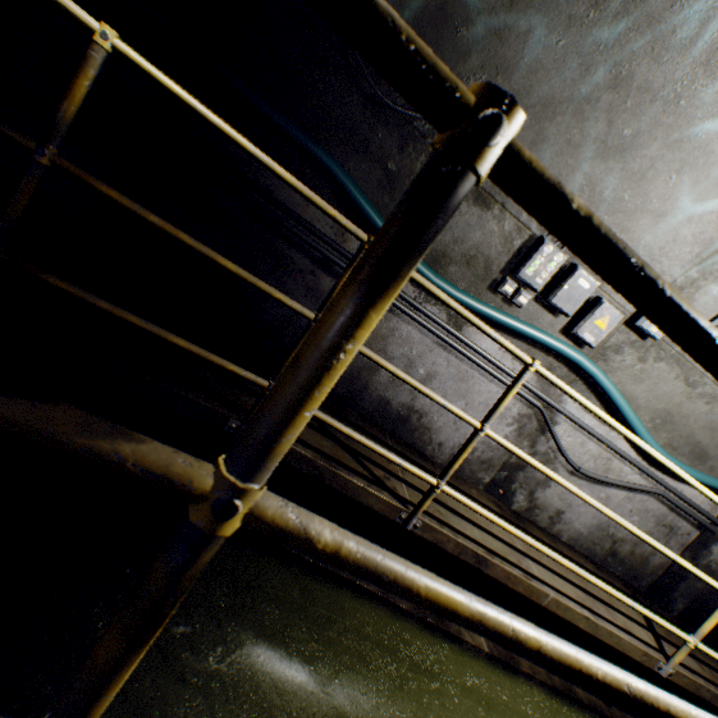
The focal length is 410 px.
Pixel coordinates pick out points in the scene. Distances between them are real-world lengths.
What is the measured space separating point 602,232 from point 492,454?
404 centimetres

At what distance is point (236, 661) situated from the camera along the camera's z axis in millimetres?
2214

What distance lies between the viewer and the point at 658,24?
252 centimetres

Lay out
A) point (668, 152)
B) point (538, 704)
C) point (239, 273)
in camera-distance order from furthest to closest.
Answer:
point (538, 704) > point (668, 152) > point (239, 273)

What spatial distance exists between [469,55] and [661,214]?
201 centimetres

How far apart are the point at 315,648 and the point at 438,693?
1026 mm

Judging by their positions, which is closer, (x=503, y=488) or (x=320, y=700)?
(x=320, y=700)

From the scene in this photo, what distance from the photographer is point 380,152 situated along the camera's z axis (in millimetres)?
3248

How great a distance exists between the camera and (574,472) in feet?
14.1

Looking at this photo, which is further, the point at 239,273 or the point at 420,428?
the point at 420,428

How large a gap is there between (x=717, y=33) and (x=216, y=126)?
121 inches

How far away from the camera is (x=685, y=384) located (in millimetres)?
4047

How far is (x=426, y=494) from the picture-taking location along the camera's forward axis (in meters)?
2.63

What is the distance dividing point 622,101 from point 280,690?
4352mm

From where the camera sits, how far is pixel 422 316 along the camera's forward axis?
3.75 metres

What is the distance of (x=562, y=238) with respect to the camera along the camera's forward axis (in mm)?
471

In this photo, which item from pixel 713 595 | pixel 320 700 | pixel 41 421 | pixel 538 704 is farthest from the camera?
pixel 713 595

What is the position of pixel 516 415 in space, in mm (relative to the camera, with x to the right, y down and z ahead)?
(1589, 564, 4088)

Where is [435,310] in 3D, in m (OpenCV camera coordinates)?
(0.71, -0.45, 3.75)

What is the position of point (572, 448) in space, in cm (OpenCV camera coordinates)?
(223, 93, 422)

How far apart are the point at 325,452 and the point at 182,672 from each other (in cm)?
129

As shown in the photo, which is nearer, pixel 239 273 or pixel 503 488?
pixel 239 273

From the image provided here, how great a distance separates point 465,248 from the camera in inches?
142
